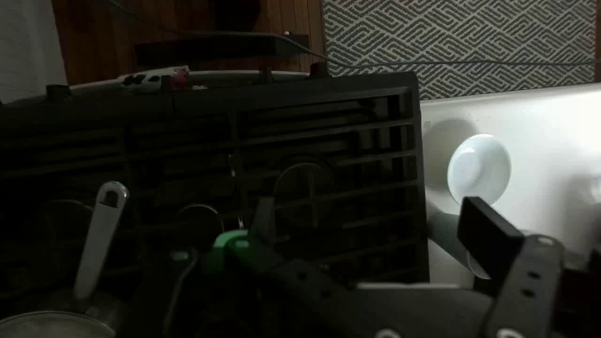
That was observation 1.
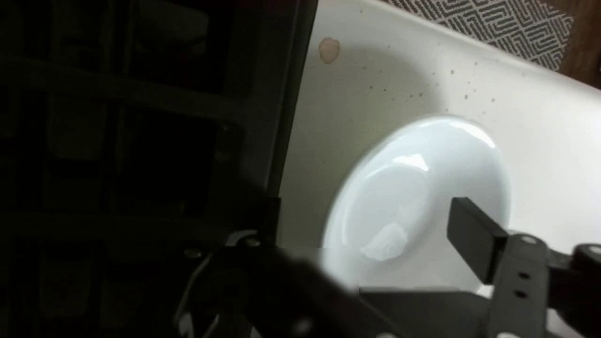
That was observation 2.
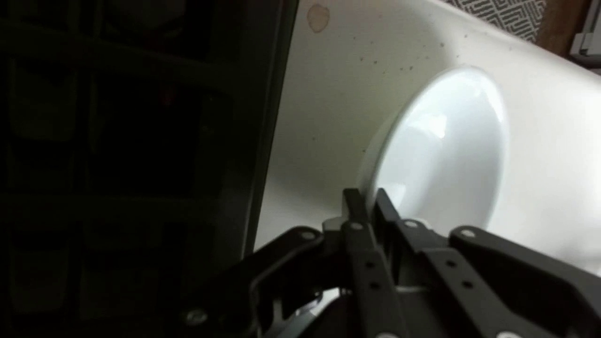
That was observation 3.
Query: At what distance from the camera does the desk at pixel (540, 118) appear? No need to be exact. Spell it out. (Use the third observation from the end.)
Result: Sixty-six centimetres.
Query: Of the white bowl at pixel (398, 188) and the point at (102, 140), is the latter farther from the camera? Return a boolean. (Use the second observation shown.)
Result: False
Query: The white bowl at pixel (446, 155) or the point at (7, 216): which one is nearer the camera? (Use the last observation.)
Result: The point at (7, 216).
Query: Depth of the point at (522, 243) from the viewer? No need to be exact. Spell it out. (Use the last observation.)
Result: Thirty-two centimetres.
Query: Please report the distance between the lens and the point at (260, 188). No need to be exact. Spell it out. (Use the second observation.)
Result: Fifteen centimetres.
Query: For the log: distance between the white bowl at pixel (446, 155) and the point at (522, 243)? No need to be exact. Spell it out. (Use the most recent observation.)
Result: Seventeen centimetres.
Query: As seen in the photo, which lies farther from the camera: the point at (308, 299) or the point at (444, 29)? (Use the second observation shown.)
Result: The point at (444, 29).
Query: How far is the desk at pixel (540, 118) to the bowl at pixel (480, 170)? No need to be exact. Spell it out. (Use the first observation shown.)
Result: Seventeen centimetres.
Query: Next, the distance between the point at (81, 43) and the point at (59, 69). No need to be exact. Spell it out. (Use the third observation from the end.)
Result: Twelve centimetres.
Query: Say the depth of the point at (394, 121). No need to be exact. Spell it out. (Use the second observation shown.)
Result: Twenty-one centimetres.
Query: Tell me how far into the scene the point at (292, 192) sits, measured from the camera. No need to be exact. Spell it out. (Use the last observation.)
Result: Twenty centimetres.
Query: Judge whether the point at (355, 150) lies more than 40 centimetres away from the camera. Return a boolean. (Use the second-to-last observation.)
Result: False
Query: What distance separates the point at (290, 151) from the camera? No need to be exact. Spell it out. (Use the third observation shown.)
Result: Nineteen centimetres.
